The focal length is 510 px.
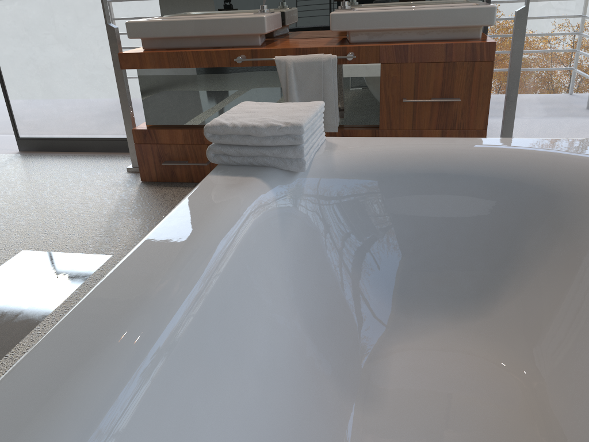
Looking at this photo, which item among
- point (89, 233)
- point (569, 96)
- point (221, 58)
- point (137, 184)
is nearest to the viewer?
point (89, 233)

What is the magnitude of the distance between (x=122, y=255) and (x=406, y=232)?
3.89 ft

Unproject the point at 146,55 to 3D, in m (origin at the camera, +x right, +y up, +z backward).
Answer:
(-0.75, 0.82, -2.61)

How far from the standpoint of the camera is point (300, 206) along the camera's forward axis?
1.45 metres

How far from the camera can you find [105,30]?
539 centimetres

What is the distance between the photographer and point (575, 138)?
1571 millimetres

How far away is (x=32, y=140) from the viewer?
3.58 meters

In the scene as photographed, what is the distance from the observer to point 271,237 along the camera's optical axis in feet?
4.30

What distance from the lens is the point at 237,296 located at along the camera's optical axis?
1.06 metres

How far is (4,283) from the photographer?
6.37 feet

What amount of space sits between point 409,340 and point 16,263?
1.60 meters

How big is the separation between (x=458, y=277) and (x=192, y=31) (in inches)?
71.8

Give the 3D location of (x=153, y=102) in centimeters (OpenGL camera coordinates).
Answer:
(-76, 61, -276)

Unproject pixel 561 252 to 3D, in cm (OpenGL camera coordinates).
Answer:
(73, -10, -139)

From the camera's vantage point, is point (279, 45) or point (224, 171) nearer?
point (224, 171)

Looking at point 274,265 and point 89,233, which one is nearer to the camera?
point 274,265

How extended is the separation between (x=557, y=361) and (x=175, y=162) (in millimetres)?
2107

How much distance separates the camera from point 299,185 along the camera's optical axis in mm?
1464

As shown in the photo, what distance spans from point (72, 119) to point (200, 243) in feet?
28.3

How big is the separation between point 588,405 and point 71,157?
3266mm

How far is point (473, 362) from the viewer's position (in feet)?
4.51

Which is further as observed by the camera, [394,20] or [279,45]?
[279,45]

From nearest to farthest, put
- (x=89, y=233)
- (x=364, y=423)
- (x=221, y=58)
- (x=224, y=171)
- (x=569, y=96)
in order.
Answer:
(x=364, y=423), (x=224, y=171), (x=89, y=233), (x=221, y=58), (x=569, y=96)
